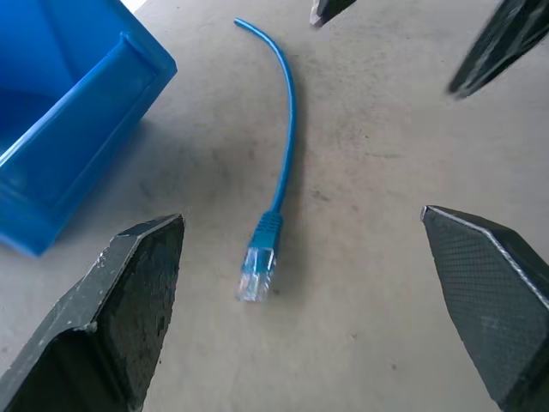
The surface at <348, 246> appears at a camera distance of 14.6 centimeters.
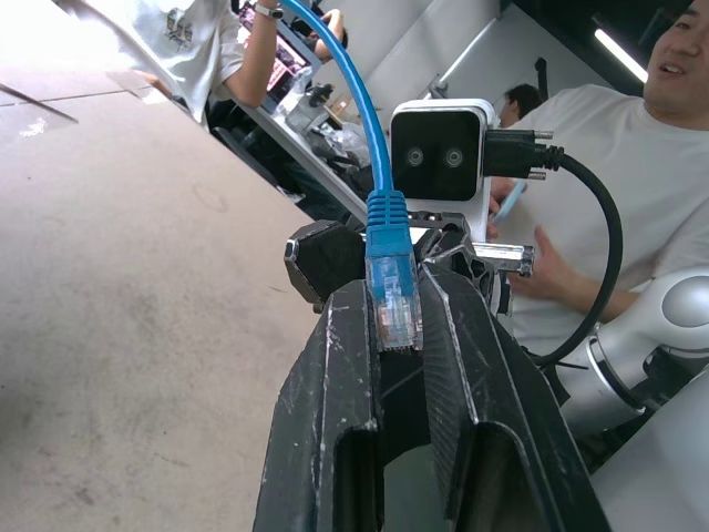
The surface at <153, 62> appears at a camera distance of 95.8 centimeters.
